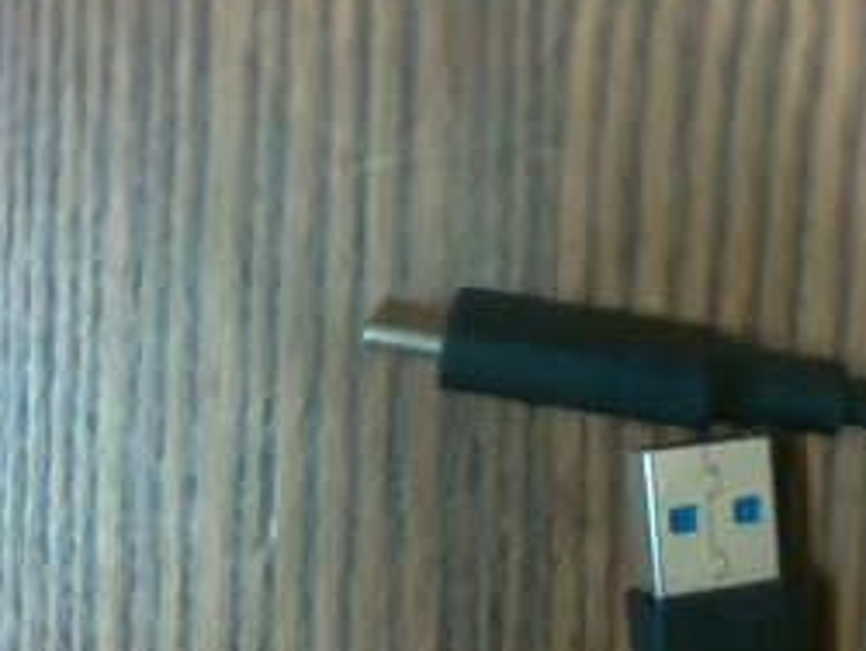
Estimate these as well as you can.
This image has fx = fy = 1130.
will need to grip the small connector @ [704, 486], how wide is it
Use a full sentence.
From the image, the width of the small connector @ [704, 486] is estimated at 12 mm.
